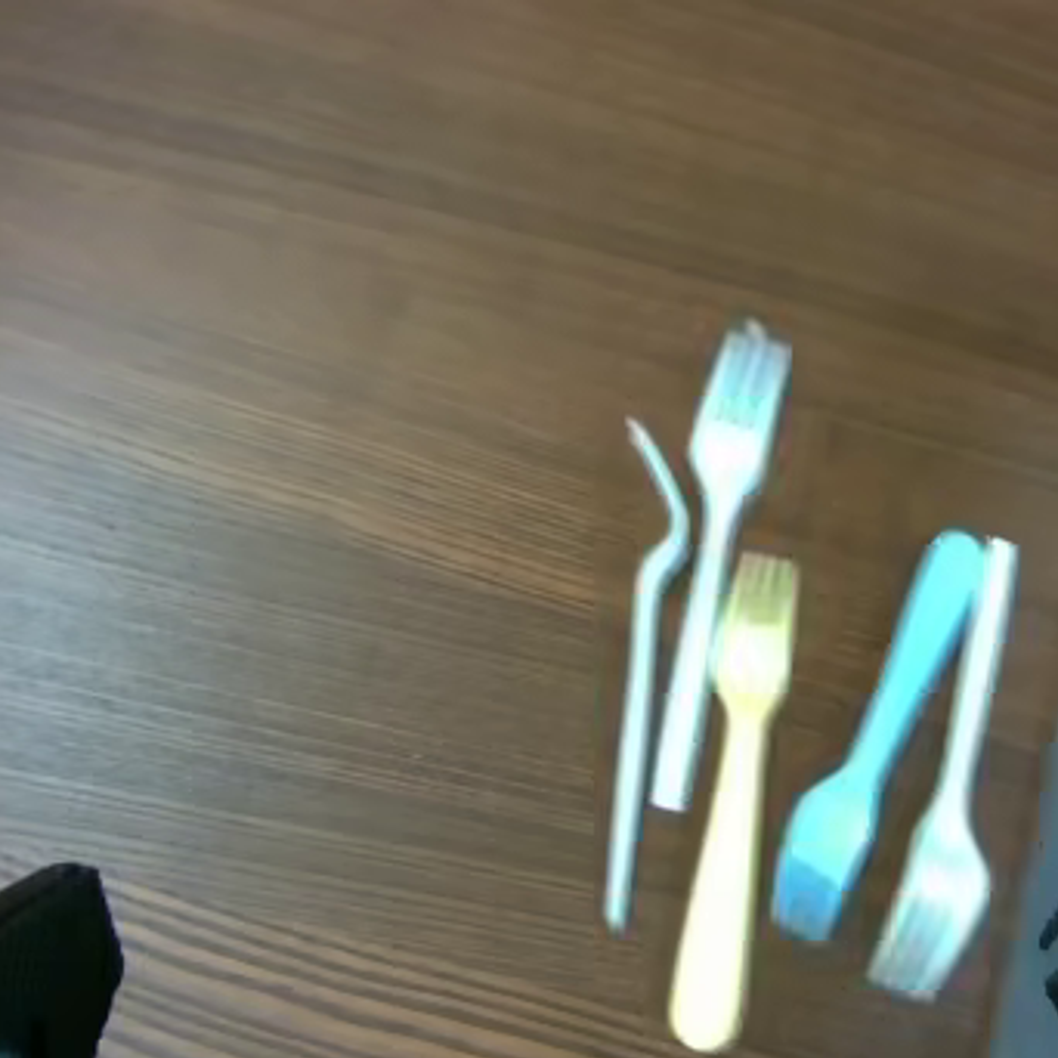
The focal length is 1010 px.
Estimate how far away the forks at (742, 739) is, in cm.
33.0
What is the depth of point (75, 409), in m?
0.333
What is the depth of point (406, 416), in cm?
35.2
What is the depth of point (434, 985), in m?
0.303
